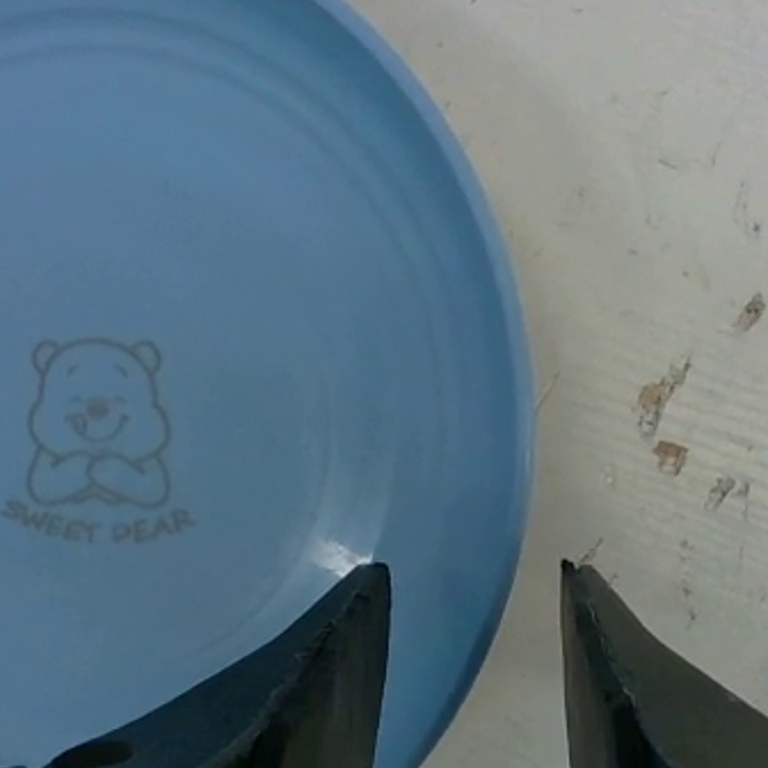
If I widen the canvas only on the side opposite where the faint bear emblem lies relative to the gripper, do I extend the right or left edge? -> right
Suppose the right side of the image were blacked out. Would the faint bear emblem be hidden? -> no
If the robot grabbed at the view's centre and missed the light-blue plate at (149, 325), on which side of the light-blue plate at (149, 325) did that attempt land, right or left? -> right
Relative to the light-blue plate at (149, 325), is steering to the right a move away from or toward it? -> away from
